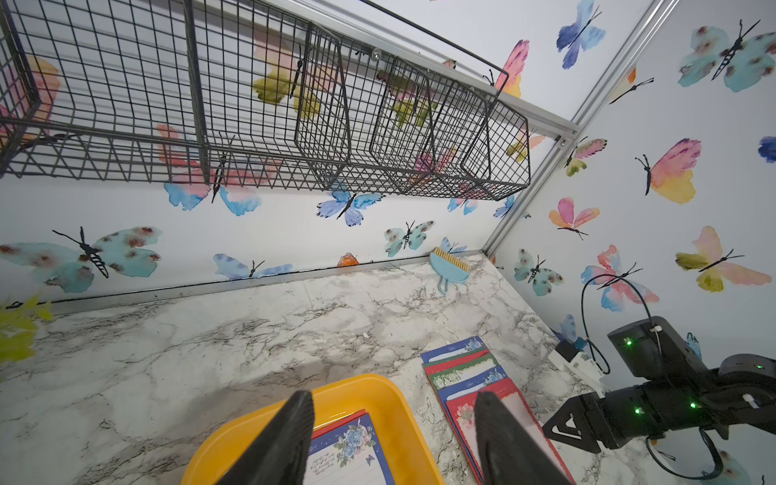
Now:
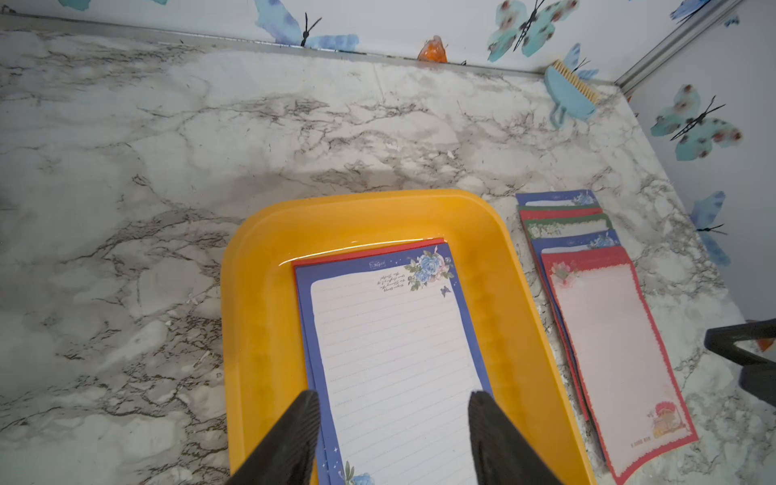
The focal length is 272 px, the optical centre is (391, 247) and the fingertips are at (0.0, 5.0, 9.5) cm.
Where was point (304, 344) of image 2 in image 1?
out of view
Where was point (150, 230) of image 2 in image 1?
[107, 470]
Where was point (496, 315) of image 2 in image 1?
[413, 471]
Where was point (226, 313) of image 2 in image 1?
out of view
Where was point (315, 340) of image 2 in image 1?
out of view
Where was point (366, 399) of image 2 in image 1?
out of view
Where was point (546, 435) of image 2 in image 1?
out of view
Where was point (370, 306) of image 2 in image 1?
out of view
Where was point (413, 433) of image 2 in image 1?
out of view
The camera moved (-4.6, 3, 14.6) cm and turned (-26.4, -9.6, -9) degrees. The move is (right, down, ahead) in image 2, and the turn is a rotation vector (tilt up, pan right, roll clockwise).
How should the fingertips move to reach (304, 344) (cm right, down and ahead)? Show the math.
Match in image 1: out of view, so can't triangulate
Depth ≈ 23.6 cm
Right of the camera ≈ -7.6 cm
Down from the camera ≈ 7.9 cm
From the fingertips = (right, down, depth) − fingertips = (-7.6, 7.9, 23.6) − (0.0, 5.0, 9.5) = (-7.6, 2.9, 14.1) cm
Is that point where the fingertips would close? no
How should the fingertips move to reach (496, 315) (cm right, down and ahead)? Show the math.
Match in image 1: (413, 471)
Lens distortion: small
Corrected for the turn = (413, 471) rotated by (26.4, 9.6, 9) degrees = (431, 316)
Disparity in x = 431 − 496 = -65 px
Pixels from centre = 431 − 391 = 40 px
Depth = (focal length × move right − pixels from centre × move ahead) ÷ disparity = (272 × (-4.6) − 40 × 14.6) ÷ (-65) = (-1251.2 − 584) ÷ (-65) = -1835.2 ÷ (-65) = 28.2 cm
Right of the camera ≈ 10.9 cm
Down from the camera ≈ 6.7 cm
From the fingertips = (right, down, depth) − fingertips = (10.9, 6.7, 28.2) − (0.0, 5.0, 9.5) = (10.9, 1.7, 18.7) cm
Is that point where the fingertips would close? no
